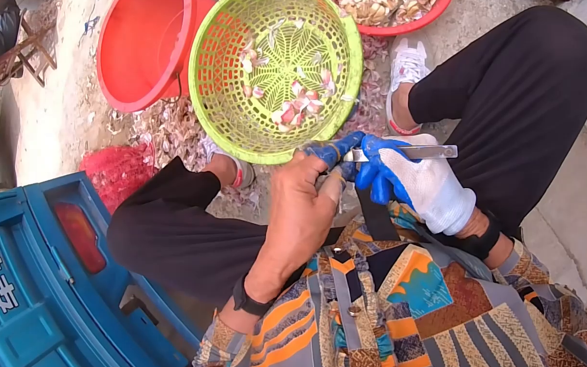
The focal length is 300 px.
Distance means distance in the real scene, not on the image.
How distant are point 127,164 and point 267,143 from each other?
0.763 meters

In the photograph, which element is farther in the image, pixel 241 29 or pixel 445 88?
pixel 241 29

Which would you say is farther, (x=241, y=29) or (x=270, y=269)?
(x=241, y=29)

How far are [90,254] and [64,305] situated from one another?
0.543 feet

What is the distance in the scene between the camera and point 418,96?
0.499 metres

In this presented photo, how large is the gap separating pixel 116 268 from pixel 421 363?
0.744 m

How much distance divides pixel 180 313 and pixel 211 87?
546mm

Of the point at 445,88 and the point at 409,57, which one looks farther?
the point at 409,57

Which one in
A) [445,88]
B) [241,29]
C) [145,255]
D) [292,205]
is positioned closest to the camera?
[292,205]

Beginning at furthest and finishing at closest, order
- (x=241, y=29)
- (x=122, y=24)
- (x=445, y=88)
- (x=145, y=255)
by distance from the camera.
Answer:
(x=122, y=24), (x=241, y=29), (x=145, y=255), (x=445, y=88)

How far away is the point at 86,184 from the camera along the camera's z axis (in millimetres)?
686

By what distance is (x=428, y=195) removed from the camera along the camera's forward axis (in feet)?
0.875

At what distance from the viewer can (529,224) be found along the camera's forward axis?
589 millimetres

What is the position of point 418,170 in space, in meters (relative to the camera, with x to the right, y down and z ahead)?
(0.118, -0.013, 0.266)

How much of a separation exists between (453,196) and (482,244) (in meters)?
0.067

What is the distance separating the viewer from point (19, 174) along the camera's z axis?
154.6 centimetres

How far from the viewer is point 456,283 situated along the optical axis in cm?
21.7

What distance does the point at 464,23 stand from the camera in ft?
1.949

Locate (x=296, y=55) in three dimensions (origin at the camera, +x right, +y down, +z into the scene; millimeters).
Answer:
(2, -254, 557)

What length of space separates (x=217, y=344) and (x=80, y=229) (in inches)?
21.92

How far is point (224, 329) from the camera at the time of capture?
1.108 ft

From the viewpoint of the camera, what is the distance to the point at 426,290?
0.767 ft

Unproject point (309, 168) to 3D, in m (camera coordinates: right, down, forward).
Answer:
(0.016, -0.014, 0.297)
